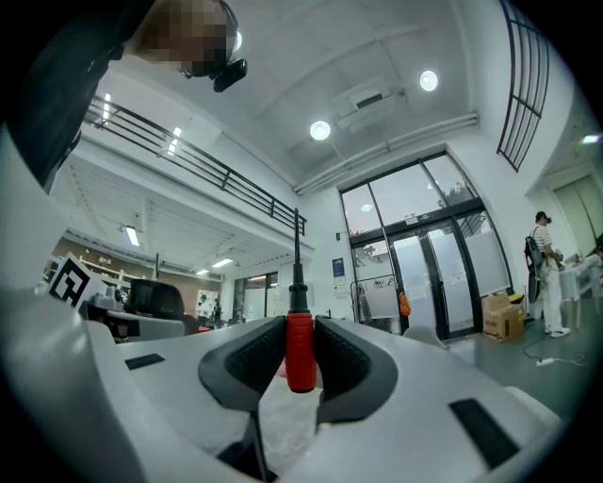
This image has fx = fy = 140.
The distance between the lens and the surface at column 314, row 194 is 15.5 ft.
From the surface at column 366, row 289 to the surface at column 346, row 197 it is 9.2 ft.
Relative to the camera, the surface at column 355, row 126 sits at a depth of 10.0 ft.
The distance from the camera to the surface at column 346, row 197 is 14.0 ft.
